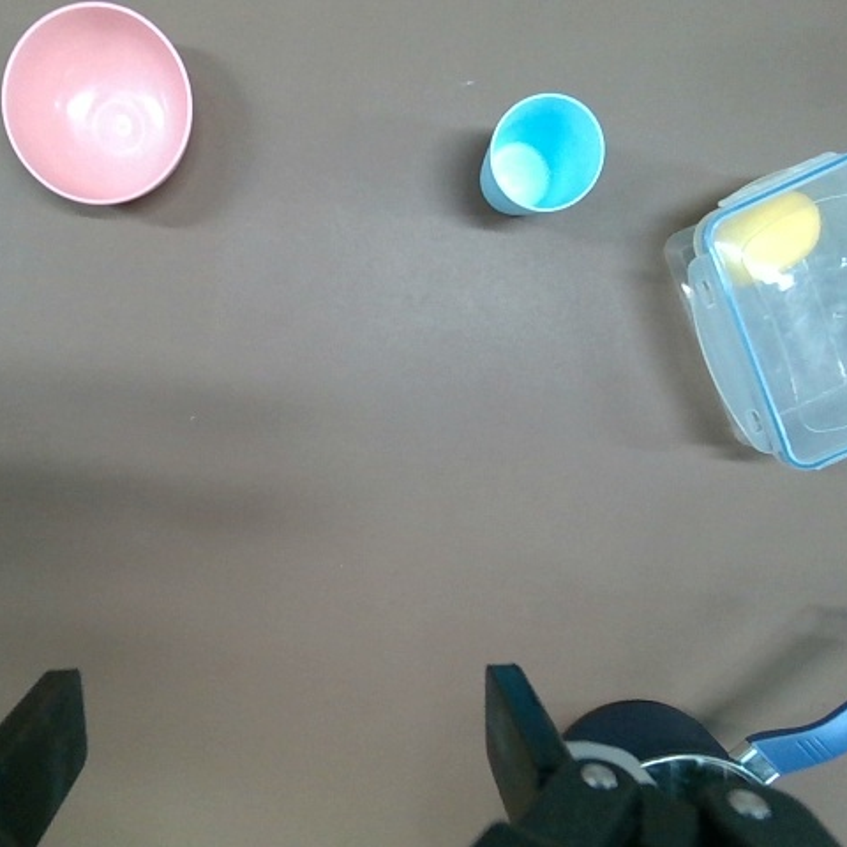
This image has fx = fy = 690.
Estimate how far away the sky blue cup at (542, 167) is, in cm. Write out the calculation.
True span: about 8.5 cm
Opposite edges: (542, 94), (542, 212)
Span in pixels = 212 - 94 = 118 px
Depth = focal length * true span / span in pixels = 690 * 8.5 / 118 = 49.7 cm
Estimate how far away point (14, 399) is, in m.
0.56
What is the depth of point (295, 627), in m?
0.59
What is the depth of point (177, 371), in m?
0.56
